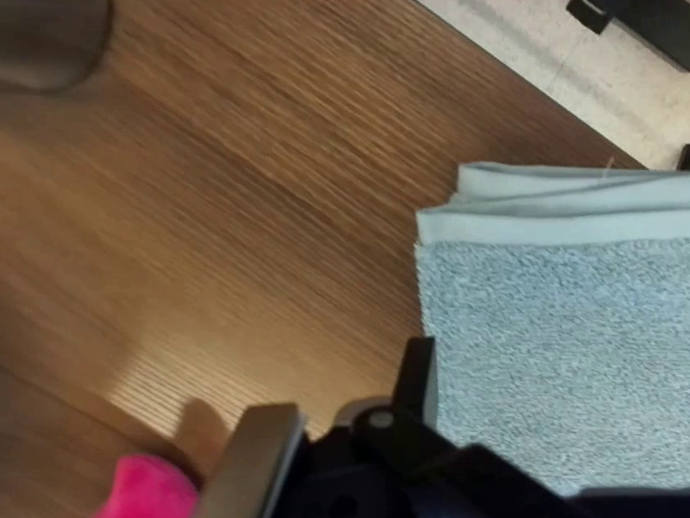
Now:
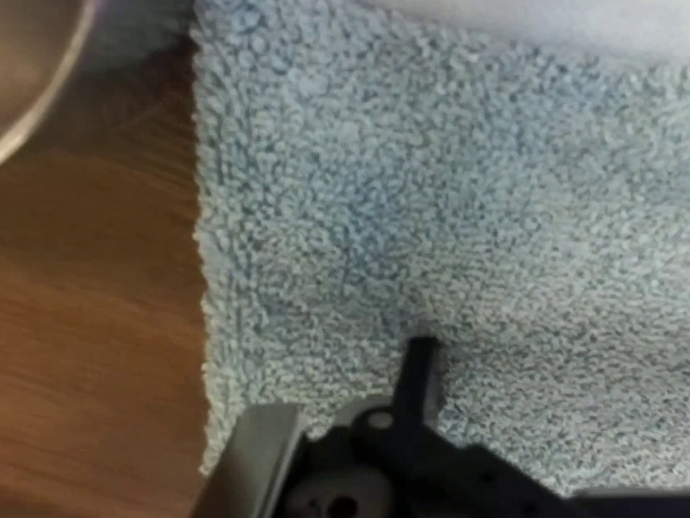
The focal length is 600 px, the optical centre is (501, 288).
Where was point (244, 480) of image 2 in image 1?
on the gripper
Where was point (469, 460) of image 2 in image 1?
on the gripper
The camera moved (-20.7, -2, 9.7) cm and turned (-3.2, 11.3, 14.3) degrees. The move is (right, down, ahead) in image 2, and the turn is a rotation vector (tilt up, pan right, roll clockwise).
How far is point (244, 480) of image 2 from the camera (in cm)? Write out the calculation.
Same point in image 1: it moves with the camera, so can't triangulate
Estimated depth ≈ 9.5 cm
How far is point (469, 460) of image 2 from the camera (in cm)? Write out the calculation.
Same point in image 1: it moves with the camera, so can't triangulate
Estimated depth ≈ 9.4 cm
